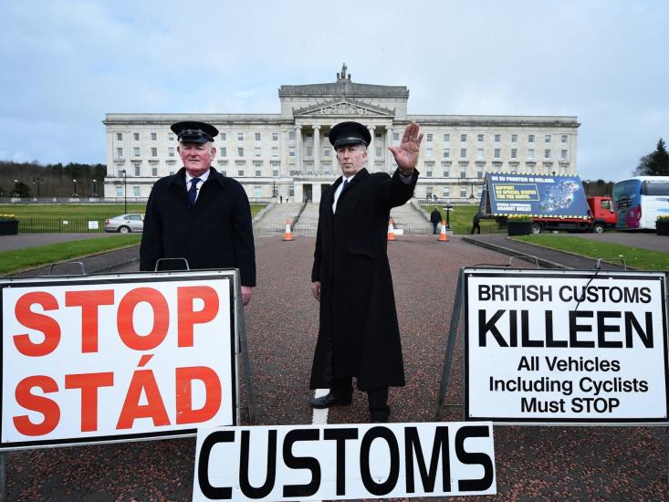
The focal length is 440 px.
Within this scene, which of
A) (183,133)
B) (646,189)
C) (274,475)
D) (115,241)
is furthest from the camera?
(646,189)

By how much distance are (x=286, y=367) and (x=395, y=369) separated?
1.75 metres

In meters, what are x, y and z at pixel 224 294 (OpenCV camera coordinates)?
(-0.74, 0.29, 3.02)

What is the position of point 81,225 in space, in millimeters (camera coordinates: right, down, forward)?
(-20618, -2039, 36926)

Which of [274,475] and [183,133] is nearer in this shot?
[274,475]

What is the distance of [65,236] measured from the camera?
2497cm

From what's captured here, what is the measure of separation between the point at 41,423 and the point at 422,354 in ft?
11.7

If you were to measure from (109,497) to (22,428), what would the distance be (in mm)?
689

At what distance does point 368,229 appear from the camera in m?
3.36

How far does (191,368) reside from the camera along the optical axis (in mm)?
2919

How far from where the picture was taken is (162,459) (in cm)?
302

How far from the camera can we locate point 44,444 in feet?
8.93

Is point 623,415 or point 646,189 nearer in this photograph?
point 623,415

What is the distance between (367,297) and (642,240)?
73.6 ft

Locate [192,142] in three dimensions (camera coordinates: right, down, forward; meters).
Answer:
(-1.19, -0.91, 3.76)

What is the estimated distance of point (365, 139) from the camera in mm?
3442

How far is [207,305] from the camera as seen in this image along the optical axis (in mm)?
2997

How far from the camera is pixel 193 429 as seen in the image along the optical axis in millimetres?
2857

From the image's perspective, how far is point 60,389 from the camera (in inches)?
109

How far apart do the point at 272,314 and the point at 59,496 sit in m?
4.49

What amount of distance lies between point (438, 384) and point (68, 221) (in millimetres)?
40926

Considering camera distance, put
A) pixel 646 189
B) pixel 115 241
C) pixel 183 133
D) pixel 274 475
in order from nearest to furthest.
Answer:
1. pixel 274 475
2. pixel 183 133
3. pixel 115 241
4. pixel 646 189

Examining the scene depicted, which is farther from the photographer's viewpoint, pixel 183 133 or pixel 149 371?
pixel 183 133
